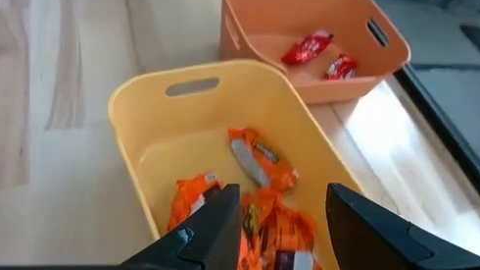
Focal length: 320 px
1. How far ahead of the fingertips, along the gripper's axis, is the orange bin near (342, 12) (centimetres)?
36.9 centimetres
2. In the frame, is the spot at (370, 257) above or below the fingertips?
below
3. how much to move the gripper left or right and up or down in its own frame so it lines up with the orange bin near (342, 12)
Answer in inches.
right by 3.8 inches, up by 2.9 inches
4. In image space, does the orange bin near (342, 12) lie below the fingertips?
no
